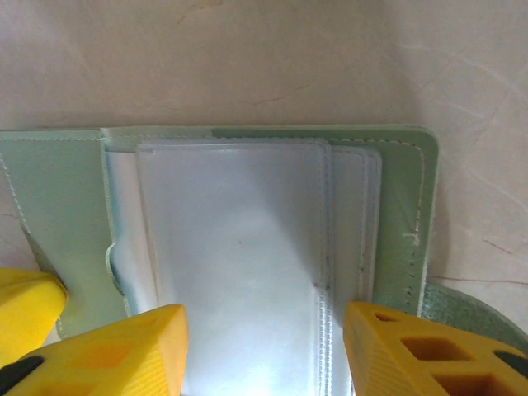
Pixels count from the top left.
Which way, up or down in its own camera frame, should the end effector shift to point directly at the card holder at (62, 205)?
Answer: up
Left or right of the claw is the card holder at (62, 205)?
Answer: left
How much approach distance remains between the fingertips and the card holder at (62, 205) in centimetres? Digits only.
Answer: 4.1
